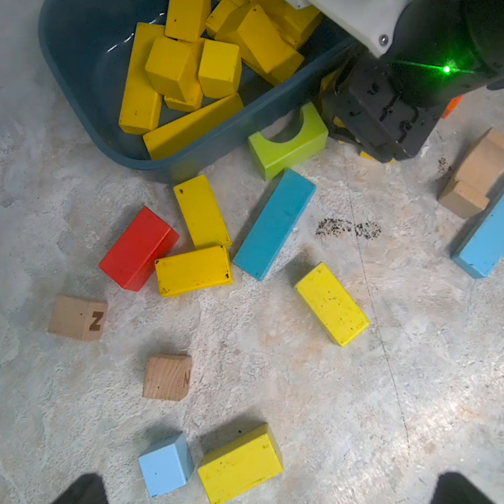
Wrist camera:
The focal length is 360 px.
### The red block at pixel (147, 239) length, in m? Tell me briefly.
It's about 0.058 m long.

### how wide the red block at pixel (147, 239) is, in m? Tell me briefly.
About 0.032 m.

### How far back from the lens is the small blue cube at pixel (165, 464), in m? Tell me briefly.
Approximately 0.269 m.

